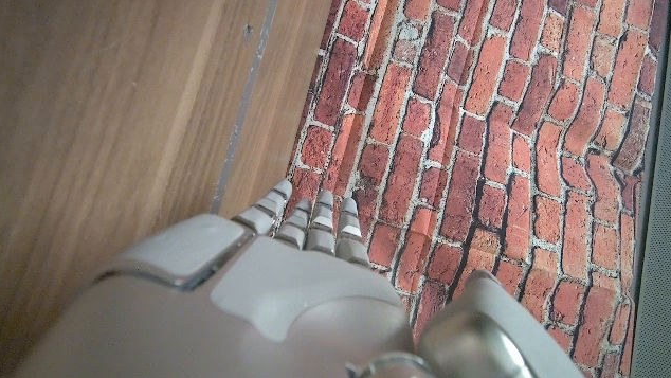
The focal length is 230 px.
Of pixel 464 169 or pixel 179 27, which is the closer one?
pixel 179 27

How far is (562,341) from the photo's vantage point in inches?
19.15

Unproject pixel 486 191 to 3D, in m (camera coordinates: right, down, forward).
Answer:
(0.340, 0.005, 0.521)

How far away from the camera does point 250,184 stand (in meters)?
0.313

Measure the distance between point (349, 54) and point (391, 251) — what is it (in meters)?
0.426

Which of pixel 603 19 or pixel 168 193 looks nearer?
pixel 168 193

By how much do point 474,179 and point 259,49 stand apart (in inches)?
19.42

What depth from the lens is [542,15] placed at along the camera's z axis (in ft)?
1.909

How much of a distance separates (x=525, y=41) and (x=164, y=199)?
2.576ft

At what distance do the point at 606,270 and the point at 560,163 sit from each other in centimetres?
23.7

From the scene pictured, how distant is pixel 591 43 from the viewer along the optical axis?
0.580 metres

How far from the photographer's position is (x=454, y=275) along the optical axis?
0.507 metres

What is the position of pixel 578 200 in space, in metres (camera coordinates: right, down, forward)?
(0.561, 0.025, 0.528)

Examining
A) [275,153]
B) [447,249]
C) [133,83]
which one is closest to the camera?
[133,83]

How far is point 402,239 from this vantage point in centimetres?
52.0

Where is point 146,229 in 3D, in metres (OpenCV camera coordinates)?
(-0.121, 0.024, 0.153)

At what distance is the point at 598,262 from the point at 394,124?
1.742ft

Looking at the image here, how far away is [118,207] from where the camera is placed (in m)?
0.130

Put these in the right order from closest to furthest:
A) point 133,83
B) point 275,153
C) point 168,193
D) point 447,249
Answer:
point 133,83 < point 168,193 < point 275,153 < point 447,249

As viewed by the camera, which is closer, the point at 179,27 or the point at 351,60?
the point at 179,27

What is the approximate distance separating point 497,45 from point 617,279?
555 millimetres

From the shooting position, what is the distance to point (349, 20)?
558mm

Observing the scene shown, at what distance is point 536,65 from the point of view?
56.7 centimetres
